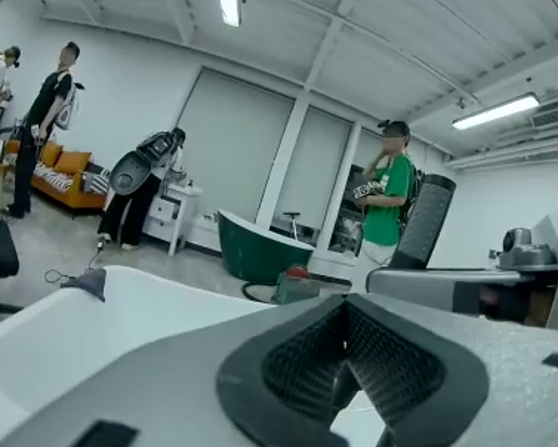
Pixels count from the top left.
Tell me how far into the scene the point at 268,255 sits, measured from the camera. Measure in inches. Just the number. 102.7
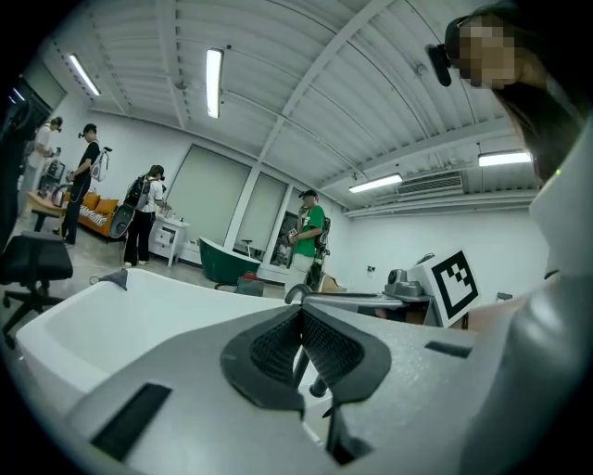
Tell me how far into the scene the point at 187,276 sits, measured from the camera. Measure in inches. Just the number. 78.9
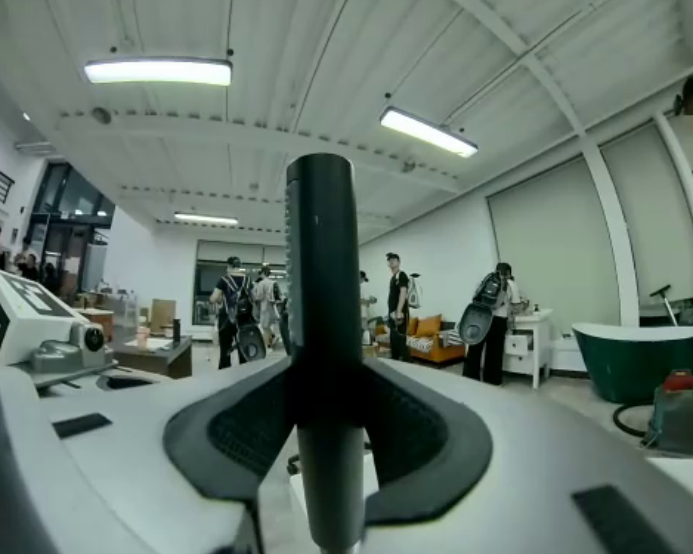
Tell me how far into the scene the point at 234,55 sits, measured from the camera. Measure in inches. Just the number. 43.7
